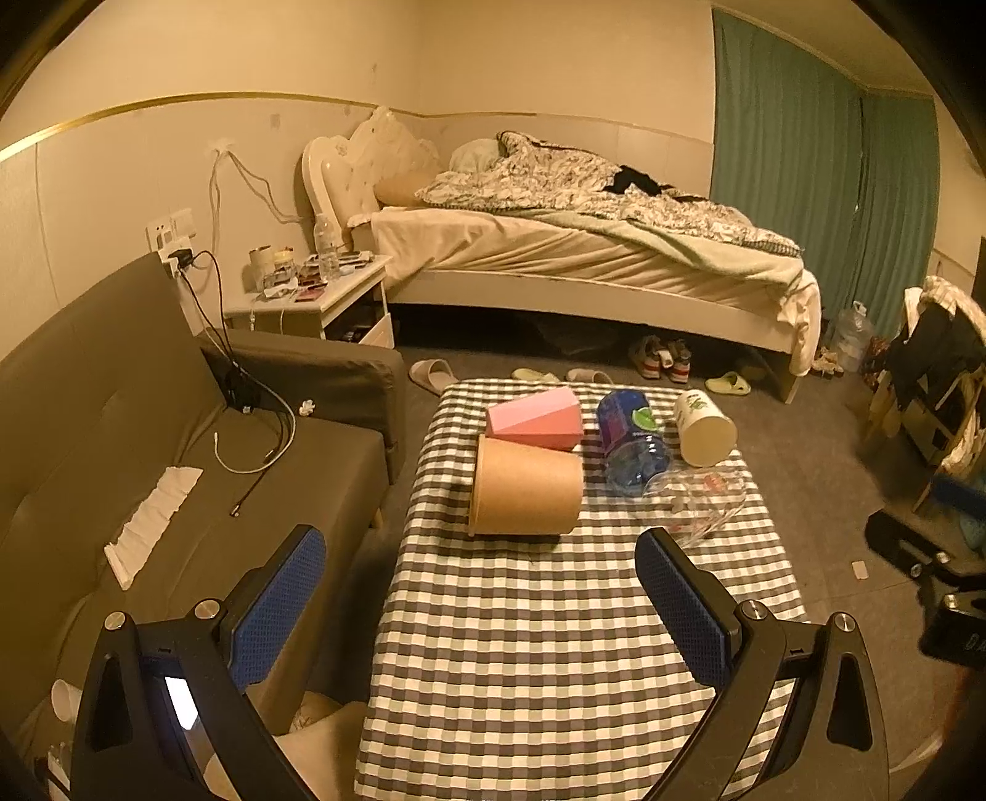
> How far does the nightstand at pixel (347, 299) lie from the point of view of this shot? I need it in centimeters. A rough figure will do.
105 cm
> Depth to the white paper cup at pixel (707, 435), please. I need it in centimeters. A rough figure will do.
37 cm
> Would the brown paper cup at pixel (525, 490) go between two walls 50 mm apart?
No
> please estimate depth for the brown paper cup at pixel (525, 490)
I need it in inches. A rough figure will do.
11 in
